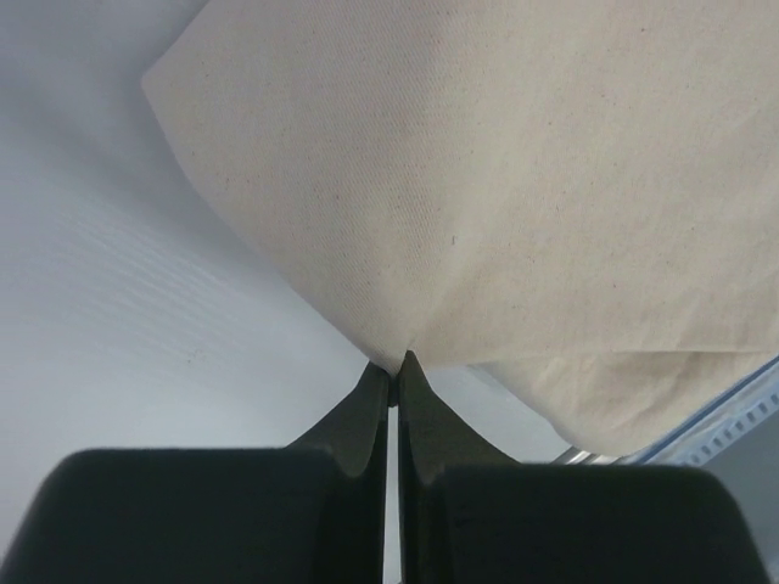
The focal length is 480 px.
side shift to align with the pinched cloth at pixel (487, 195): Right 2.8 centimetres.
